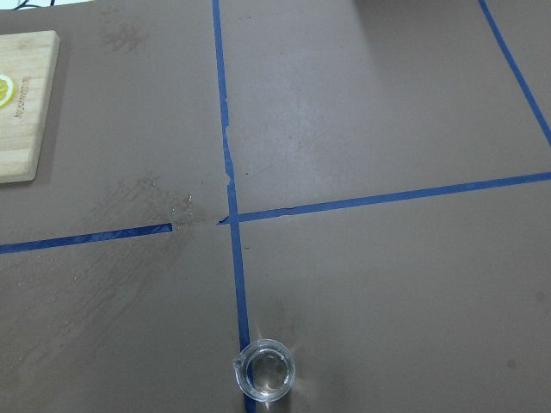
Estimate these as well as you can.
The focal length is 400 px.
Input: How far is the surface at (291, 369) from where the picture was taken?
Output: 38.5cm.
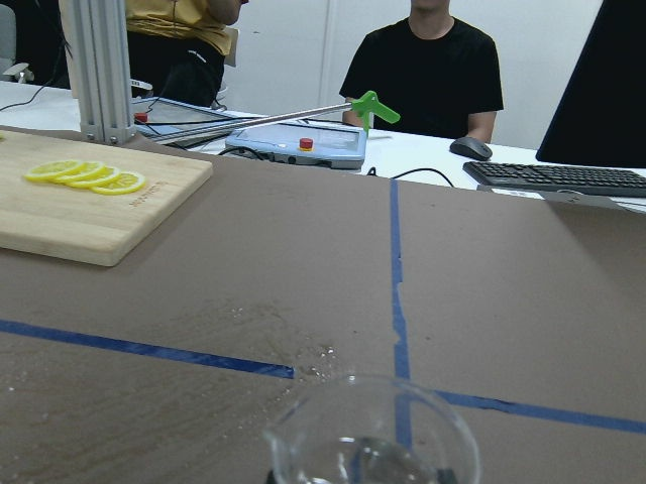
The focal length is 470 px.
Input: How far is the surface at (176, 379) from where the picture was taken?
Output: 28.7cm.
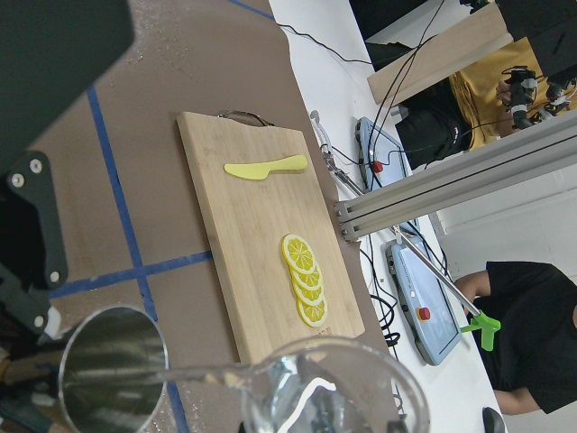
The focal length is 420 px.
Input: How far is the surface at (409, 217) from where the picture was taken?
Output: 62.2cm.
